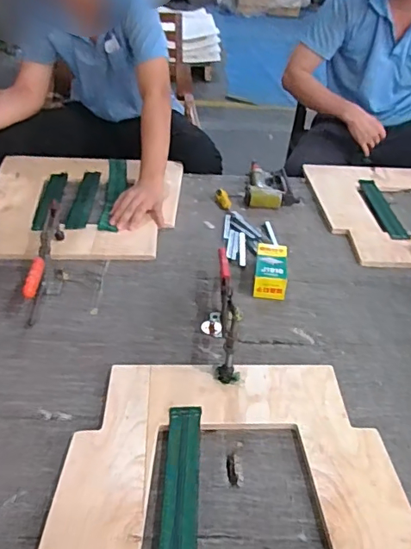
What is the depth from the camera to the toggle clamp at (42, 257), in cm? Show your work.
Opposite edges: (59, 218), (26, 323)
Real span across the view ~ 21.8 cm
Span in the image = sqrt((59 - 26)**2 + (323 - 218)**2) = 110 px
Focal length ~ 490 px
Distance = focal length * real span / span in the image = 490 * 21.8 / 110 = 97.1 cm
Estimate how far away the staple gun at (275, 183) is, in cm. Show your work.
Opposite edges: (244, 200), (299, 200)
Real span across the view ~ 15.0 cm
Span in the image = 299 - 244 = 55 px
Distance = focal length * real span / span in the image = 490 * 15.0 / 55 = 133.6 cm
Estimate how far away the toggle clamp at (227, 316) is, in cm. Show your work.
Opposite edges: (224, 248), (222, 383)
Real span across the view ~ 24.1 cm
Span in the image = sqrt((224 - 222)**2 + (383 - 248)**2) = 135 px
Distance = focal length * real span / span in the image = 490 * 24.1 / 135 = 87.5 cm
